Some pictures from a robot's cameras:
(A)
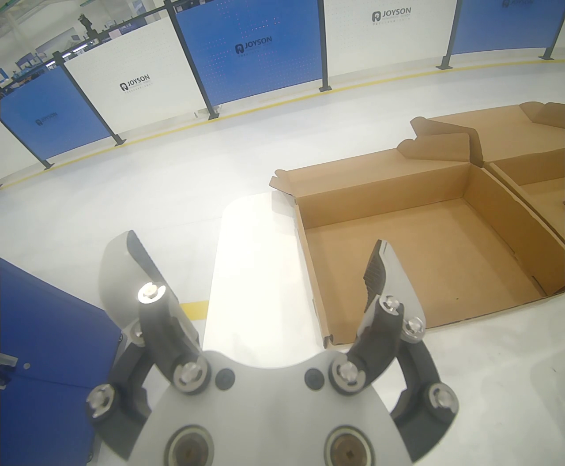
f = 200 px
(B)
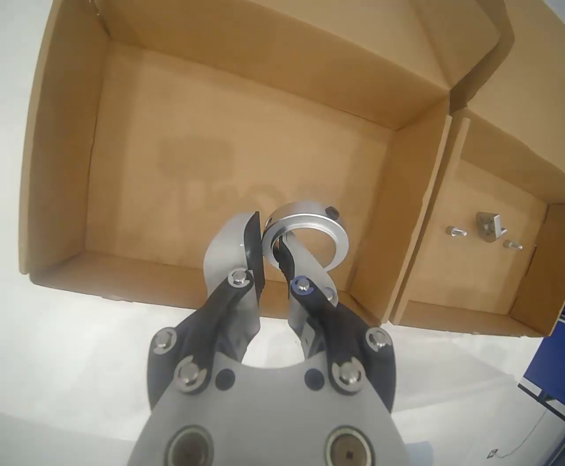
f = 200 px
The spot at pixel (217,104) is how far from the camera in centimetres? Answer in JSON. {"answer_cm": 21}
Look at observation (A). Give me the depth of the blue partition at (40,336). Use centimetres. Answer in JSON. {"answer_cm": 61}
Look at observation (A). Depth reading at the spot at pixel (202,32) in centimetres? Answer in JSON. {"answer_cm": 192}
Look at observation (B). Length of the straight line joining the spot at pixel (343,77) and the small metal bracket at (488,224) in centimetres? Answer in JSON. {"answer_cm": 29}
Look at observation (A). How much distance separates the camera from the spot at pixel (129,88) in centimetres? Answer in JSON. {"answer_cm": 234}
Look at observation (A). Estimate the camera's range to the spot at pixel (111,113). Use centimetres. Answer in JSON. {"answer_cm": 255}
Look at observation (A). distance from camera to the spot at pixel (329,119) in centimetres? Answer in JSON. {"answer_cm": 197}
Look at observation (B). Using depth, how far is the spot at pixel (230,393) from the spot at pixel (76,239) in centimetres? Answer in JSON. {"answer_cm": 22}
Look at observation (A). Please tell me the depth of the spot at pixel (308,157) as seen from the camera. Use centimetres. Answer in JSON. {"answer_cm": 161}
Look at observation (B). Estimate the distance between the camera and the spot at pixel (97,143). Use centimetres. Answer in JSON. {"answer_cm": 19}
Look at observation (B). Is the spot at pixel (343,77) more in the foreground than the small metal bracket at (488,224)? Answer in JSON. {"answer": true}
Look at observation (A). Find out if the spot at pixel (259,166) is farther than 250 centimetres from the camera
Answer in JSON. {"answer": false}
